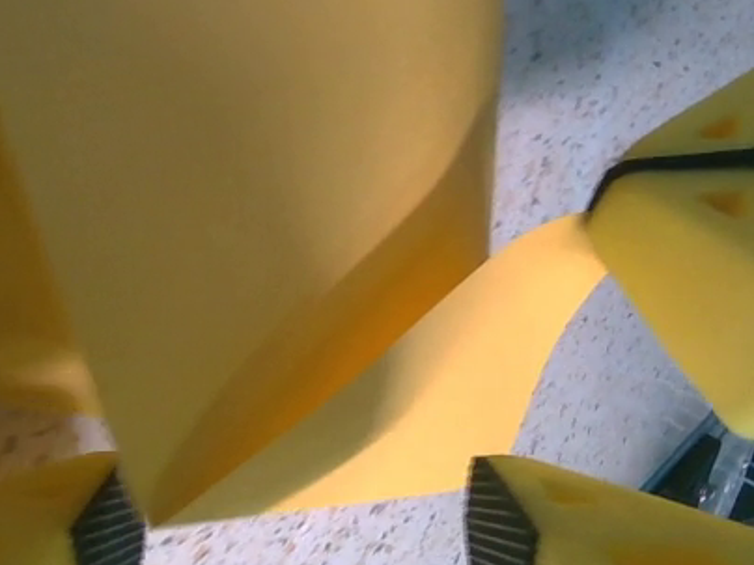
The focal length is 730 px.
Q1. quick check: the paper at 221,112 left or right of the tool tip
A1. To grasp the paper at 221,112, the jaws have to slide left.

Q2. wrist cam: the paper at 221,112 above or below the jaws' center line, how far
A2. The up/down offset of the paper at 221,112 from the tool axis, in the tool frame, is 1.8 in up.

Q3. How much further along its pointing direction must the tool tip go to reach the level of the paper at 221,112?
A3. Ignoring sideways offset, the paper at 221,112 is ahead of the fingertips along the tool axis by 0.6 in.

